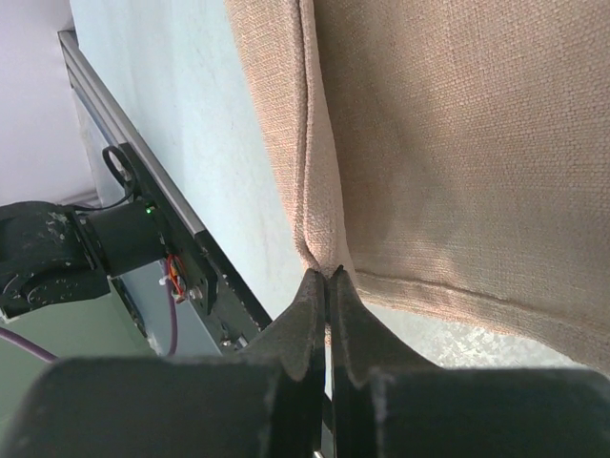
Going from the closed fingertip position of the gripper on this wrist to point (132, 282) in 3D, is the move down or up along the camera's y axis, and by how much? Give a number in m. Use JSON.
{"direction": "down", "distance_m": 0.083}

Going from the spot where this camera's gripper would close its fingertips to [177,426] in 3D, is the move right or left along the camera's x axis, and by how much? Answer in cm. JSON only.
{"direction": "left", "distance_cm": 1.8}

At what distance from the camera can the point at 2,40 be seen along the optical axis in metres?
0.507

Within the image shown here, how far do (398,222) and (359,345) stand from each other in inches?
3.33

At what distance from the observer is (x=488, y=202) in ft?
0.396

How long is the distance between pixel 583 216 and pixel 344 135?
0.301 ft

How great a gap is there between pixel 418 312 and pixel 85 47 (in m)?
0.464

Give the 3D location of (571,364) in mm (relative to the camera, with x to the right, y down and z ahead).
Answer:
(80, 41, 117)

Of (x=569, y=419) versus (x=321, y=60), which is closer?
(x=569, y=419)

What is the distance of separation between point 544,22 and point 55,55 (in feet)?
2.027

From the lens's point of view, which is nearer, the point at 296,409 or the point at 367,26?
the point at 296,409

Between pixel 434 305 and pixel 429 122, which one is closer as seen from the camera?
pixel 429 122

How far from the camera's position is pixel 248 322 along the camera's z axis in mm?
335

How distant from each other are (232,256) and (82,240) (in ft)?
0.481

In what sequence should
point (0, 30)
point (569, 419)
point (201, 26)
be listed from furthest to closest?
point (0, 30) > point (201, 26) > point (569, 419)

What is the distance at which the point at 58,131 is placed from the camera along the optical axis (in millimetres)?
623

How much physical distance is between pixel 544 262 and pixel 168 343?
2.235 feet

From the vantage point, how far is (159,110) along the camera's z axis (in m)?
0.335

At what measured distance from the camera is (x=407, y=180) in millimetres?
146

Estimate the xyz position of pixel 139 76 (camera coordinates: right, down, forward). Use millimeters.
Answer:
(-135, -125, 345)

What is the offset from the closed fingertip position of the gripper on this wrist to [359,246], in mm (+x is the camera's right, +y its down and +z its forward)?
(16, -9, 32)

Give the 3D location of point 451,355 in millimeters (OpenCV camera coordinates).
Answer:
(59, 51, 160)

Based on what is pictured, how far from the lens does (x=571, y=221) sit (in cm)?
10.2

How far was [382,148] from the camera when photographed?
150 mm

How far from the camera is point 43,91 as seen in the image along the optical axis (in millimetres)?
571

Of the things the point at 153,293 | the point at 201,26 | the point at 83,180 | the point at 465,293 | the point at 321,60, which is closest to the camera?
the point at 465,293

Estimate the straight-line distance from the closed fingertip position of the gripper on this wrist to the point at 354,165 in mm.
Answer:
47
